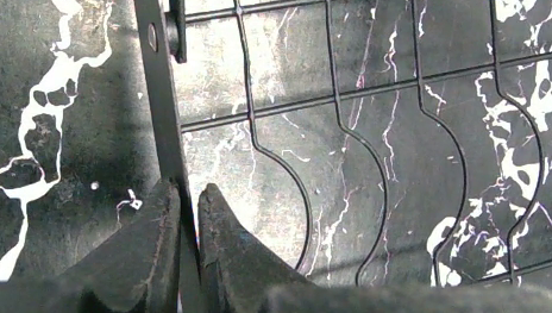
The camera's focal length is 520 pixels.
> What's the straight distance from the spot at <270, 242> over to the spot at <67, 42>? Report lengths in cm. Use a full sentence.
In the real scene, the spot at <270, 242> and the spot at <67, 42> are separated by 11.7 cm, point to point.
> What is the distance between the camera and the spot at <494, 31>? Report lengths in cm. Use a full sentence.
The camera depth at the spot at <494, 31> is 24.6 cm.
> does the camera sit more than 15 cm from the spot at <499, 191>
(Y/N)
Y.
> Please identify which of the spot at <67, 42> and the spot at <156, 47> is nearest the camera. Use a full sentence.
Of the spot at <67, 42> and the spot at <156, 47>, the lower depth value goes to the spot at <156, 47>.
> Identify whichever of the spot at <48, 133> and the spot at <270, 242> lies farther from the camera. Use a full sentence.
Of the spot at <48, 133> and the spot at <270, 242>, the more remote from the camera is the spot at <270, 242>.
> Along the viewing direction, how far away is the spot at <135, 170>? Report lengths in cm. Use a full sentence.
Along the camera's viewing axis, the spot at <135, 170> is 19.8 cm out.
